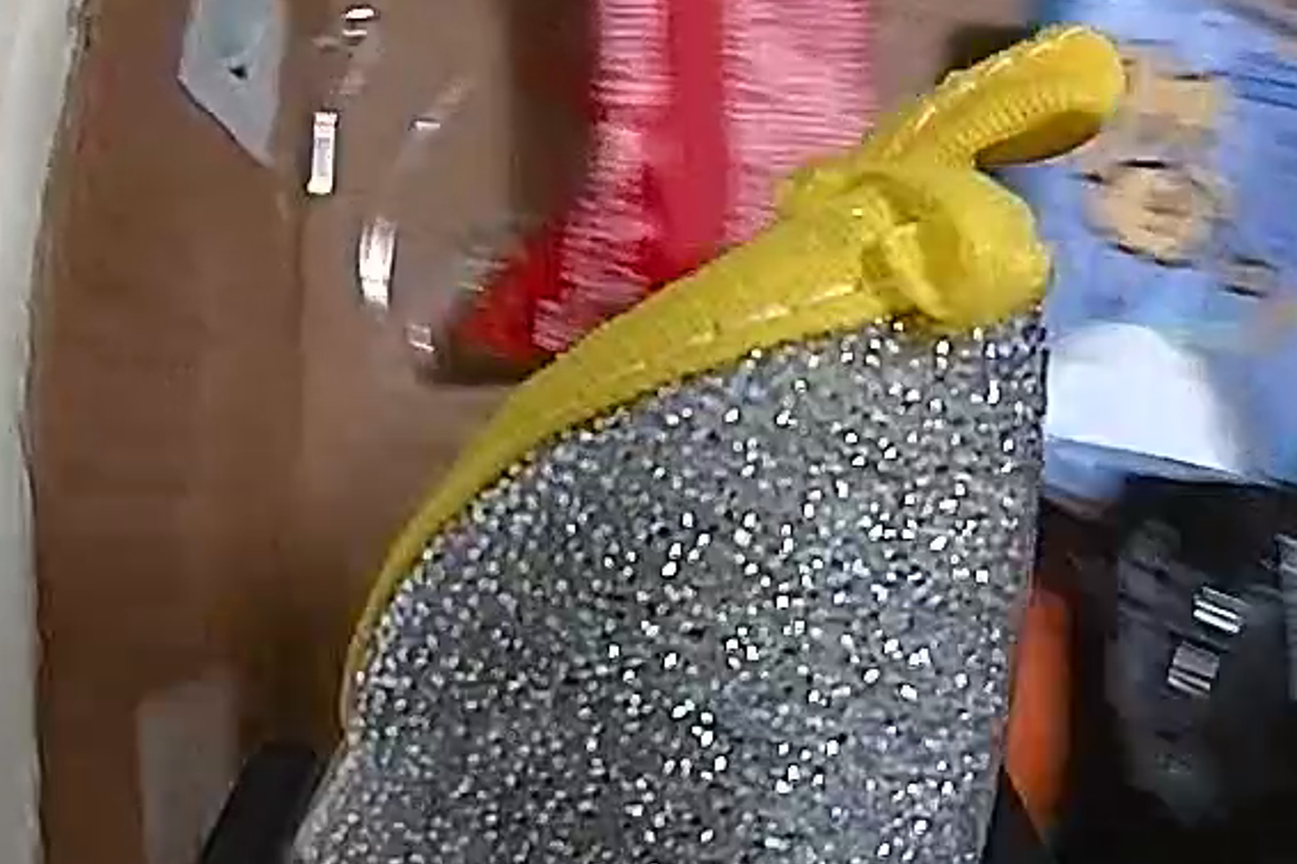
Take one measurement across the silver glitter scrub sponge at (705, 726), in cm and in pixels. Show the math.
Physical size: about 4.5 cm
Edges: (356, 639), (989, 798)
Apparent size = sqrt((989 - 356)^2 + (798 - 639)^2) = 653 px
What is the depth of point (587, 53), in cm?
21.1
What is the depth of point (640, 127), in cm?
20.4
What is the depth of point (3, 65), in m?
0.245
